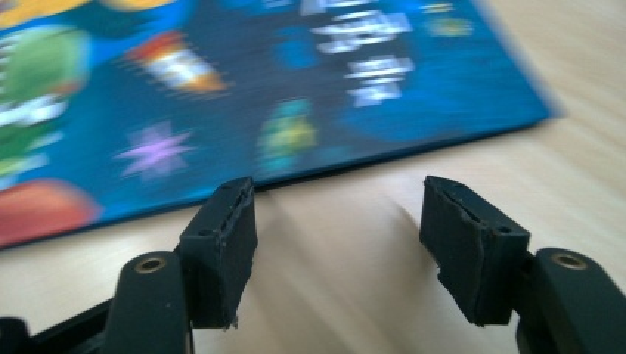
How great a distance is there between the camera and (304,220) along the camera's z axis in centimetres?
11.2

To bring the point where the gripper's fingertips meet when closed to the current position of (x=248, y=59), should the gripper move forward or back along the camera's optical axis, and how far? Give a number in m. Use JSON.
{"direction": "forward", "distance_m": 0.029}

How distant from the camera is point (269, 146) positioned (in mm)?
123

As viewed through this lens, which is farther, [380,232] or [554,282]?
[380,232]

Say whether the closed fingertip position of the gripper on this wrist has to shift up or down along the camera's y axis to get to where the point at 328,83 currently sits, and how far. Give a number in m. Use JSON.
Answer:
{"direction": "up", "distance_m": 0.046}

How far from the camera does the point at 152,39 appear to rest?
147mm

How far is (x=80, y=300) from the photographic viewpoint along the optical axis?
0.100 m

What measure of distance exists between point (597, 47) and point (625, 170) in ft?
0.207

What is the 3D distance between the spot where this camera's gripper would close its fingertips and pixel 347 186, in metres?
0.007

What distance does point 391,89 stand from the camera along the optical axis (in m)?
0.135

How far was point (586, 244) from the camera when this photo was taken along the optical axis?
0.358ft

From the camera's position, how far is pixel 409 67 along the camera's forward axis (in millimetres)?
140

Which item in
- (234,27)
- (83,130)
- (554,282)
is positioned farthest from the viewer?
(234,27)

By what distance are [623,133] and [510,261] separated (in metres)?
0.112

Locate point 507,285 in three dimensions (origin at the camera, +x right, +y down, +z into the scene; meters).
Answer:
(0.040, 0.022, 0.065)

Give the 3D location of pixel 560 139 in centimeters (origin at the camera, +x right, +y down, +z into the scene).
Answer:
(9.8, -1.5, 12.6)

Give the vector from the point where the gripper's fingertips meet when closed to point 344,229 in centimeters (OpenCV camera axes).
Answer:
(0.2, 1.2, -0.2)

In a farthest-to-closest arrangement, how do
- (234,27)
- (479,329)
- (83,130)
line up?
(234,27), (83,130), (479,329)

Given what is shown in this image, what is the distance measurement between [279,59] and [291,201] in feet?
0.219

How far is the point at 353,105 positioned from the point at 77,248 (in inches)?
4.43

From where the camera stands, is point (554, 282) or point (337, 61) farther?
point (337, 61)

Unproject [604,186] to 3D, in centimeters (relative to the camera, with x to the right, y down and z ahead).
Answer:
(10.8, 0.4, 11.8)

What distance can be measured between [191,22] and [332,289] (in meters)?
0.135

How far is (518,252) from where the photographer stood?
0.063 m

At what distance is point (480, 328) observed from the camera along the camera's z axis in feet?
0.321

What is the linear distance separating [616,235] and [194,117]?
0.160 m

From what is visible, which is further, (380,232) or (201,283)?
(380,232)
